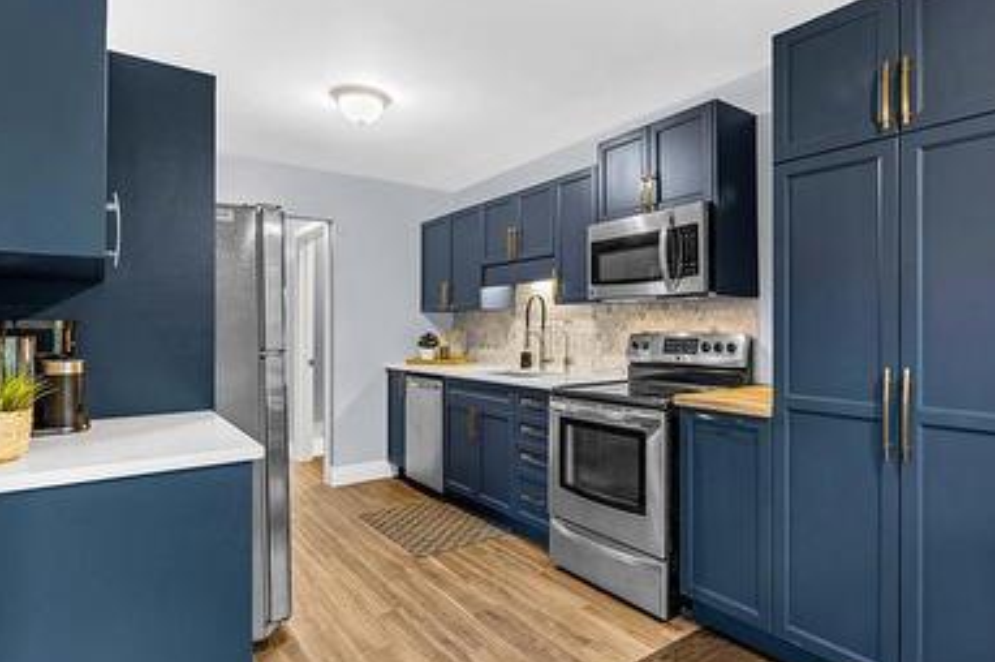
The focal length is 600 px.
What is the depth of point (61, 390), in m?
1.662
